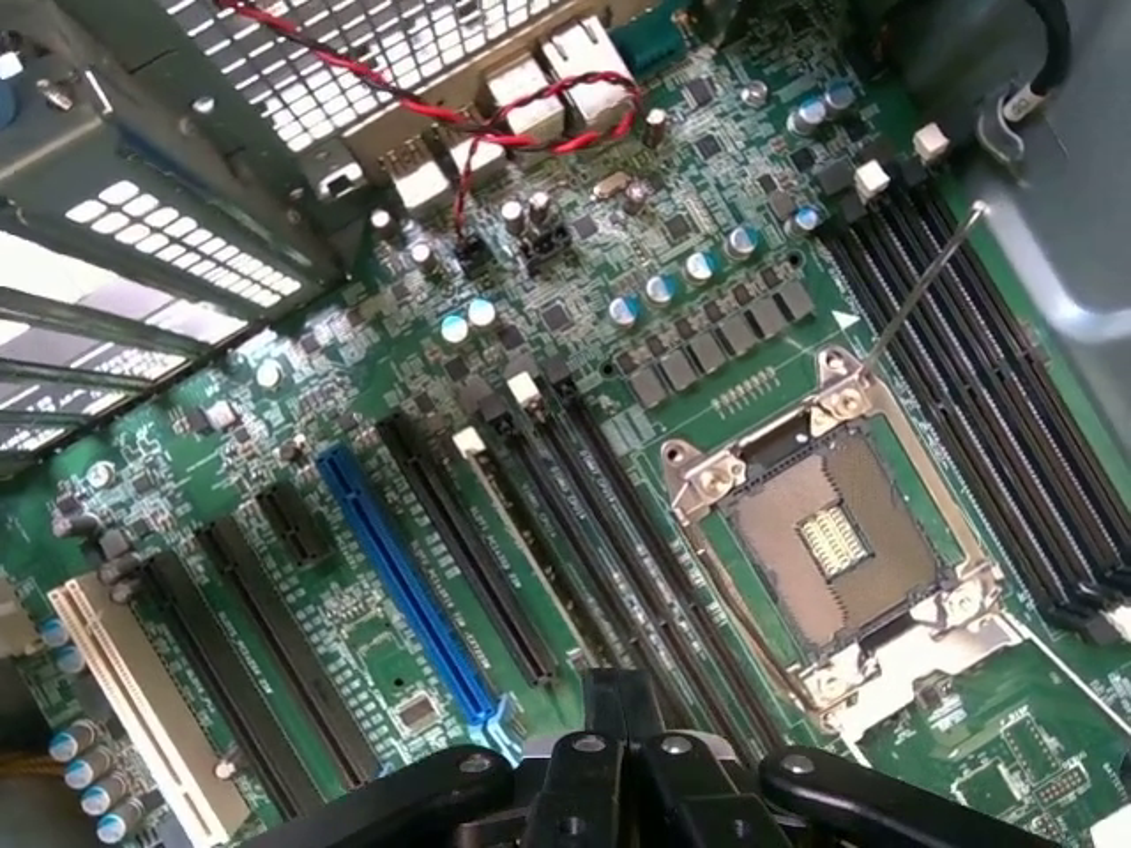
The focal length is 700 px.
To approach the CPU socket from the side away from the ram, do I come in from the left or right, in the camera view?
Right.

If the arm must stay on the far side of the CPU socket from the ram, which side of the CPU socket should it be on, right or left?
Right.

